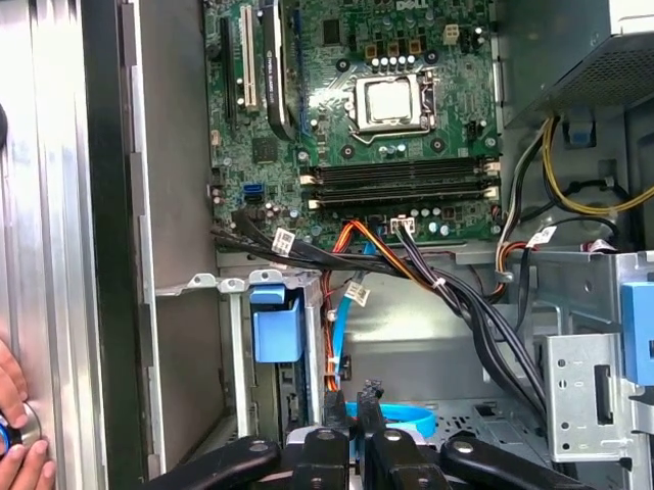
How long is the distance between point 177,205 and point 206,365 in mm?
131

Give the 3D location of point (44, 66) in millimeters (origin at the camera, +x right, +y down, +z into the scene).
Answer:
(-272, -176, 384)

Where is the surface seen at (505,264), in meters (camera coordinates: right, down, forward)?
(0.140, 0.012, 0.316)

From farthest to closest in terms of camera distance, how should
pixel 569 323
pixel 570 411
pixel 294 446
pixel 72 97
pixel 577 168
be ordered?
pixel 72 97, pixel 577 168, pixel 569 323, pixel 570 411, pixel 294 446

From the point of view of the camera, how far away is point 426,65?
339 mm

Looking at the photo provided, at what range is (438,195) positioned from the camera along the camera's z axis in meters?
0.32

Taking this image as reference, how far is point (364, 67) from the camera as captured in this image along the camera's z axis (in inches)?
13.50

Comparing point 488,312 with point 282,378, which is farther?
point 488,312

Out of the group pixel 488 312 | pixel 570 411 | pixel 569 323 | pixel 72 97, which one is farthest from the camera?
pixel 72 97

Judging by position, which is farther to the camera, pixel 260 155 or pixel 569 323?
pixel 260 155

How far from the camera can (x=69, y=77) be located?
1.254ft

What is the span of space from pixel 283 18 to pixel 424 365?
0.979ft

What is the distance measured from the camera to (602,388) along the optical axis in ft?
0.62

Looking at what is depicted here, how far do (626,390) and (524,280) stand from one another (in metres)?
0.09

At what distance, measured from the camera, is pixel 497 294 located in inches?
12.13

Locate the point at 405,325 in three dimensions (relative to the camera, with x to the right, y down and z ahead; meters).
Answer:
(0.069, 0.067, 0.358)

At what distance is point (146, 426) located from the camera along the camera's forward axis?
200 mm

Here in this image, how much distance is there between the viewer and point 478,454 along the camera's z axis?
0.343 feet

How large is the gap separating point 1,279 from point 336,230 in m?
0.33

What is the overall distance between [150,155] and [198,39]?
0.534ft

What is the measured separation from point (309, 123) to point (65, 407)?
0.35 metres

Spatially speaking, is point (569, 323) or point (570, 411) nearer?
point (570, 411)

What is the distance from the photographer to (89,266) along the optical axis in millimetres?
381
